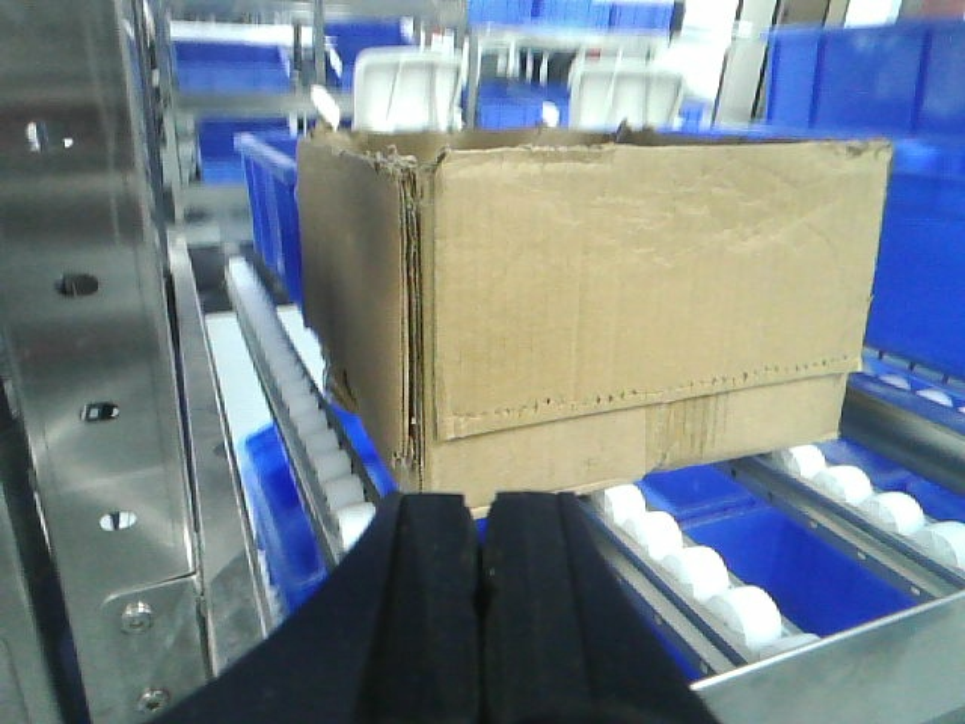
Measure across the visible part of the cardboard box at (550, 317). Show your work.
Real span ≈ 38.2 cm
Edges: (308, 321), (866, 313)
Span in the image = √((866 - 308)² + (321 - 313)²) = 558 px
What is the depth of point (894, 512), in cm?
42.5
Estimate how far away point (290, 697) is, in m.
0.07
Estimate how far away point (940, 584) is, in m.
0.39
